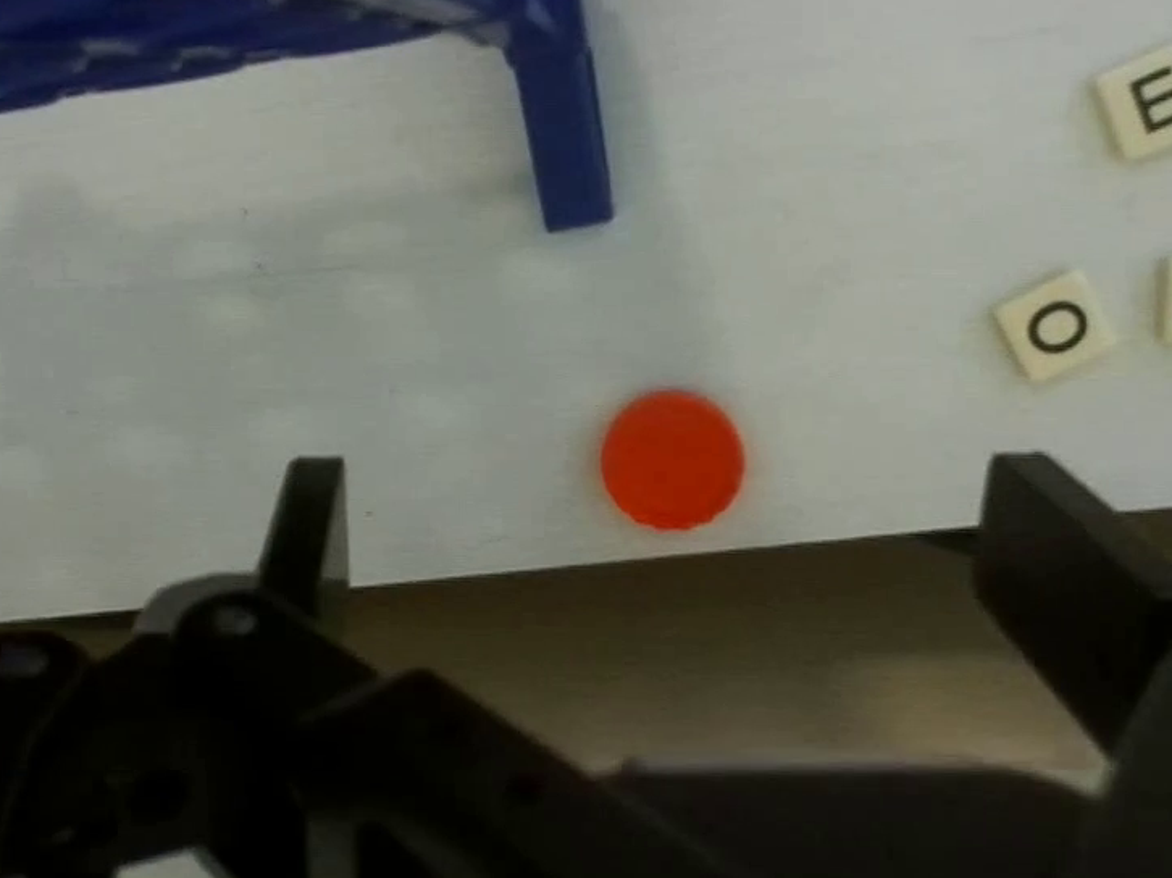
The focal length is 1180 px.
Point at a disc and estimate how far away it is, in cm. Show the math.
Position in the image: (675, 460)
Edges: (597, 465), (742, 455)
Span in the image = √((742 − 597)² + (465 − 455)²) = 145 px
True span ≈ 3.2 cm
Distance = focal length × true span ÷ span in the image = 1180 × 3.2 ÷ 145 = 26.0 cm
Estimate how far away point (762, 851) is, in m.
0.084
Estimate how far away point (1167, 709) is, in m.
0.094
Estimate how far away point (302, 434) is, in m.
0.285
